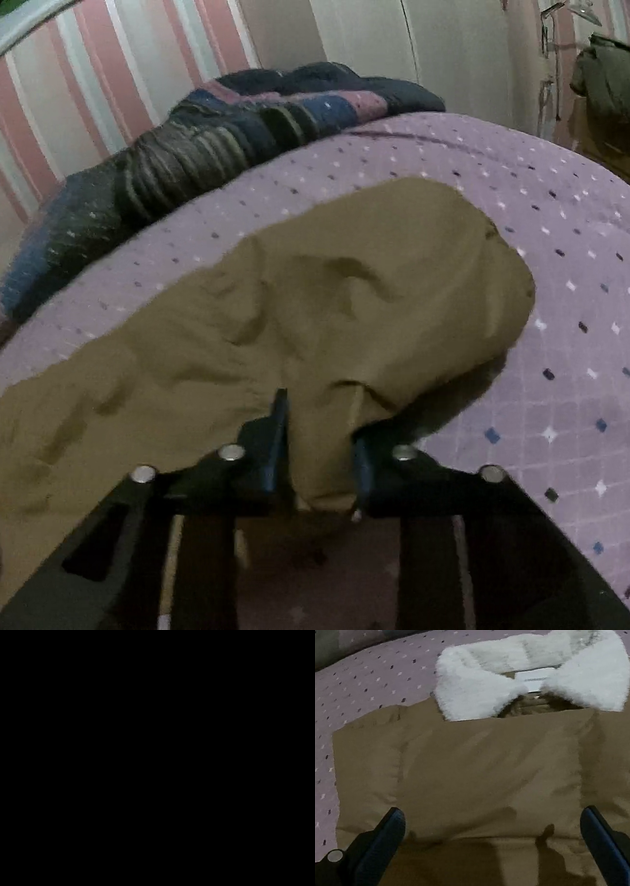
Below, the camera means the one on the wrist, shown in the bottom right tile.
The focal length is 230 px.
need distance the white fleece collar @ (x=589, y=676) to point (x=627, y=682)
Use a full sentence. In the real scene, the white fleece collar @ (x=589, y=676) and point (x=627, y=682) are separated by 54 mm, point to point.
Is the brown jacket @ (x=491, y=777) nearer the camera than the white fleece collar @ (x=589, y=676) is? Yes
How much is the distance from point (x=359, y=771) to the brown jacket @ (x=491, y=777)? Use a full sentence. The vector from point (x=359, y=771) to the brown jacket @ (x=491, y=777) has a length of 149 mm.
How much further from the lens than point (x=359, y=771) is point (x=346, y=706)? Use a full sentence. Along the viewing axis, point (x=346, y=706) lies beyond point (x=359, y=771) by 199 mm.
Is point (x=476, y=632) more remote from the camera than point (x=612, y=794)? Yes
Looking at this photo, what's the depth of point (x=627, y=682)? Use a full sentence. The distance from the camera to point (x=627, y=682) is 211 mm.
Give the depth of point (x=543, y=752) relative to the camera. Use a full sentence. The camera is separated from point (x=543, y=752) by 174 mm.
how far is point (x=320, y=721) from point (x=612, y=794) in real life
Use a full sentence. The real-world distance between point (x=612, y=794) and point (x=320, y=721) is approximately 556 mm.
